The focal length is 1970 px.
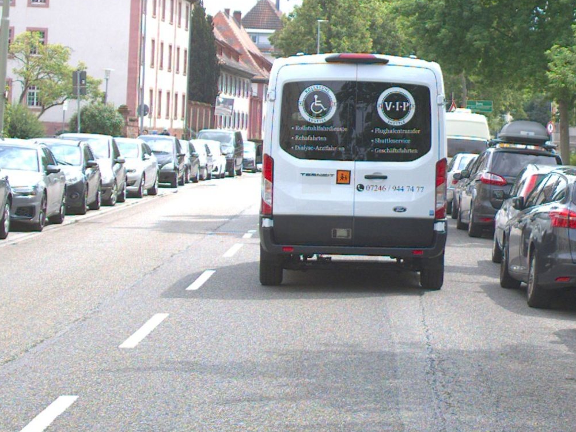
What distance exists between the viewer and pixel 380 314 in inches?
708

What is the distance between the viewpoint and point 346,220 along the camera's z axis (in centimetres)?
1999

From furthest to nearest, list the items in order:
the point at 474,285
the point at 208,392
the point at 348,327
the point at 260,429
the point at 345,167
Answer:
the point at 474,285 → the point at 345,167 → the point at 348,327 → the point at 208,392 → the point at 260,429

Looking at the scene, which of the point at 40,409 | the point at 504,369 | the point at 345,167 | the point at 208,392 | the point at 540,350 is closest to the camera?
the point at 40,409

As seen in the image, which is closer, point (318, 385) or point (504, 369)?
point (318, 385)

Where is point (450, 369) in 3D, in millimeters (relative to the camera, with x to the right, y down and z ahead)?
(1129, 1061, 13706)

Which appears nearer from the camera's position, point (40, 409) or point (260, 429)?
point (260, 429)

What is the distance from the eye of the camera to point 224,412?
447 inches

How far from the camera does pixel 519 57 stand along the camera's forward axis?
2624 inches

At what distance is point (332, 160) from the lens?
65.7 ft

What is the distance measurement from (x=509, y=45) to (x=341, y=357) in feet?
176

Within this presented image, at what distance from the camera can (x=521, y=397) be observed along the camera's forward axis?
12494 millimetres

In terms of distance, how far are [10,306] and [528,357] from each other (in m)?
5.87

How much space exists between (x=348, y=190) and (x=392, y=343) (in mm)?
4874

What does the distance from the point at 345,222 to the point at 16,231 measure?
1131cm

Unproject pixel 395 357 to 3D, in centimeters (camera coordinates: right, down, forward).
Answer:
(78, 102, 1433)

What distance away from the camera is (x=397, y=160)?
19.9m

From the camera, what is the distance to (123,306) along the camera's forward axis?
18.7 m

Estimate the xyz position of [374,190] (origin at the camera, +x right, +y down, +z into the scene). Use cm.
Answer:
(88, -26, 2004)

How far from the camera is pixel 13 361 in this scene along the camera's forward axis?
46.3 ft

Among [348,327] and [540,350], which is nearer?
[540,350]

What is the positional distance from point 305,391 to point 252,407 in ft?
2.47

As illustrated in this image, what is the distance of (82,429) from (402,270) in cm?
1060
